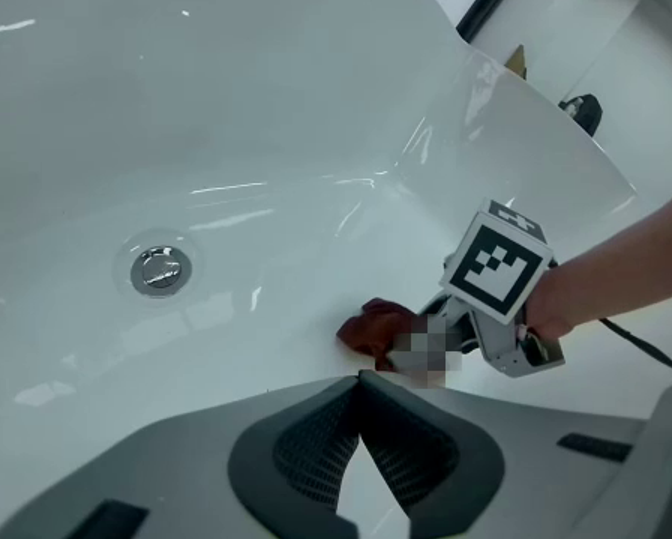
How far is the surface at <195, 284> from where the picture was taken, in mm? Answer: The camera is 232 millimeters from the surface at <195, 284>.
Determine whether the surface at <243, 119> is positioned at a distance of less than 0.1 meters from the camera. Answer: No
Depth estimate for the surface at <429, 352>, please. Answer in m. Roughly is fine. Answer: Approximately 0.20 meters.
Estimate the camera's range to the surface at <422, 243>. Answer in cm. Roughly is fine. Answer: 44 centimeters.
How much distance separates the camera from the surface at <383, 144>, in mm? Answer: Maybe 491 millimeters.
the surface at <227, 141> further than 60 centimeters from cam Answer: No
